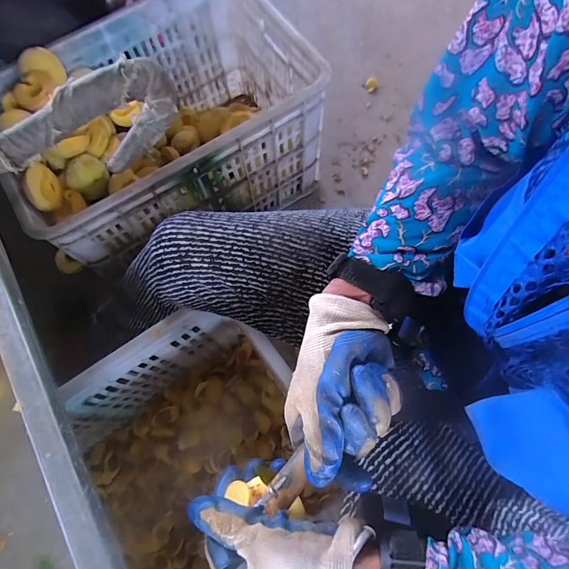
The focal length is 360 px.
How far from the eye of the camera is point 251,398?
0.589 metres

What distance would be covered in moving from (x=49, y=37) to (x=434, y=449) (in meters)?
0.911

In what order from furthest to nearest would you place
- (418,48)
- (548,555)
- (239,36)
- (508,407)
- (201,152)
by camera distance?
(418,48) → (239,36) → (201,152) → (548,555) → (508,407)

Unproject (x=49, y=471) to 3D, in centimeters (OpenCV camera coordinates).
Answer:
(-16.5, 13.3, 24.5)

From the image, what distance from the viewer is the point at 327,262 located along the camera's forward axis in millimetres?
387

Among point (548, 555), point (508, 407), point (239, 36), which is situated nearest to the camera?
point (508, 407)

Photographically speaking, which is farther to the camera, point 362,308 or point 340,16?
point 340,16

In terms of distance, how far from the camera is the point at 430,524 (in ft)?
0.848

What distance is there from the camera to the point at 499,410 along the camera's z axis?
0.193 metres

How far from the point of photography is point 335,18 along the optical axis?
1072mm

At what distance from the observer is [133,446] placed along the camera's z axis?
634 mm

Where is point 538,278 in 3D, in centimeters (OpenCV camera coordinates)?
(11.8, -0.1, 16.8)

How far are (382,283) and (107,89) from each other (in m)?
0.770

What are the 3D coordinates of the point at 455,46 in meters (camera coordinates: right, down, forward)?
(0.110, -0.151, 0.246)

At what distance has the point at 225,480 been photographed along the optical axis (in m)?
0.288

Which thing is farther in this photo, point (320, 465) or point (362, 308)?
point (362, 308)

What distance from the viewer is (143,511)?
601mm

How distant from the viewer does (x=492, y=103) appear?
244 millimetres

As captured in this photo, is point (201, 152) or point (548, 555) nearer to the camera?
point (548, 555)

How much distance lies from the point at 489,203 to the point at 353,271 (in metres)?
0.107

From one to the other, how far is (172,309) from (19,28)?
58.9 centimetres

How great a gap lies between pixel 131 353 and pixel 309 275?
257 millimetres

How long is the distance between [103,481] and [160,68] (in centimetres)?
84.0
